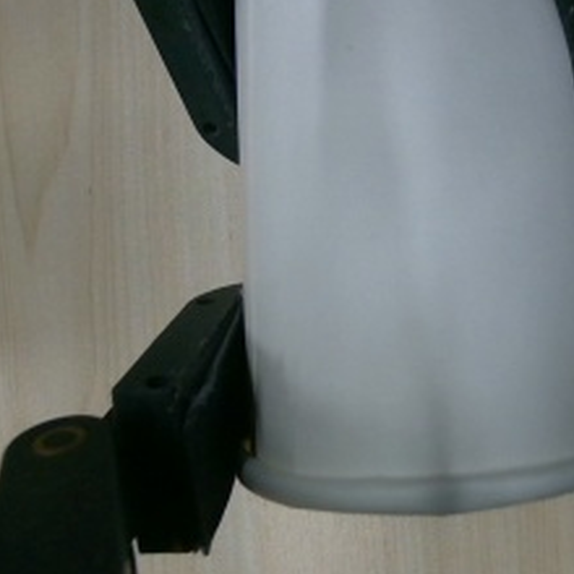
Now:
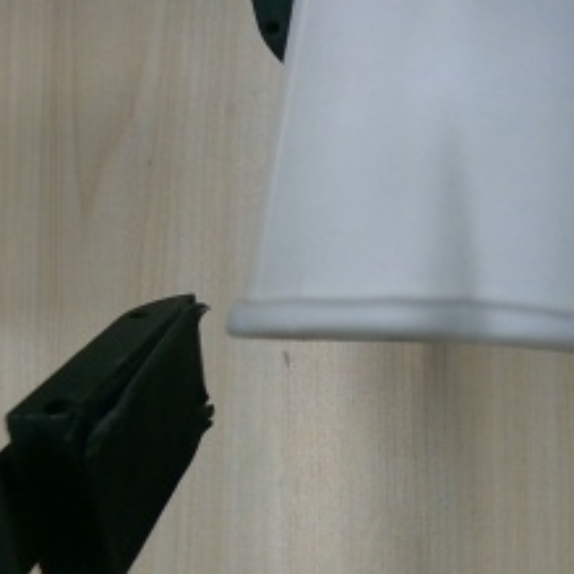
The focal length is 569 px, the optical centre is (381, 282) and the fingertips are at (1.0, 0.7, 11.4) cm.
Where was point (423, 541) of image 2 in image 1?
[390, 541]
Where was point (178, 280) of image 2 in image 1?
[131, 307]
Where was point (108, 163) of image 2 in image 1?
[48, 193]
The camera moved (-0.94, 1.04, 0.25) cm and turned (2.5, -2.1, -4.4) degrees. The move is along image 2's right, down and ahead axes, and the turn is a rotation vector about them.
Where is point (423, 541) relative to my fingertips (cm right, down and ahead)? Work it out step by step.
Match in image 1: (390, 541)
Lens distortion: small
Corrected for the turn = (390, 541) rotated by (-2.5, 2.1, 4.4) degrees = (390, 572)
Shift in x = 390 - 423 = -33 px
Pixels from centre = 390 - 381 = 9 px
Depth = (focal length * move right - pixels from centre * move ahead) / shift = (569 * (-0.94) - 9 * 0.25) / (-33) = (-534.86 - 2.25) / (-33) = -537.11 / (-33) = 16.3 cm
Right of the camera = (x - centre x) * depth / focal length = (423 - 381) * 16.3 / 569 = 1.2 cm
Down from the camera = (y - centre y) * depth / focal length = (541 - 282) * 16.3 / 569 = 7.4 cm
Offset = (right, down, depth) - fingertips = (1.2, 7.4, 16.3) - (1.0, 0.7, 11.4) = (0.2, 6.7, 4.9) cm
Is that point where the fingertips would close? no
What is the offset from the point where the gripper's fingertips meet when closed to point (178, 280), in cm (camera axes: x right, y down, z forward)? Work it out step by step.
Match in image 1: (131, 307)
Lens distortion: small
Corrected for the turn = (131, 307) rotated by (-2.5, 2.1, 4.4) degrees = (153, 313)
Shift in y = 313 - 280 = 33 px
Pixels from centre = 313 - 282 = 31 px
Depth = (focal length * move down - pixels from centre * move ahead) / shift = (569 * 1.04 - 31 * 0.25) / 33 = (591.76 - 7.75) / 33 = 584.01 / 33 = 17.7 cm
Right of the camera = (x - centre x) * depth / focal length = (178 - 381) * 17.7 / 569 = -6.3 cm
Down from the camera = (y - centre y) * depth / focal length = (280 - 282) * 17.7 / 569 = -0.1 cm
Offset = (right, down, depth) - fingertips = (-6.3, -0.1, 17.7) - (1.0, 0.7, 11.4) = (-7.3, -0.8, 6.3) cm
Is that point where the fingertips would close? no
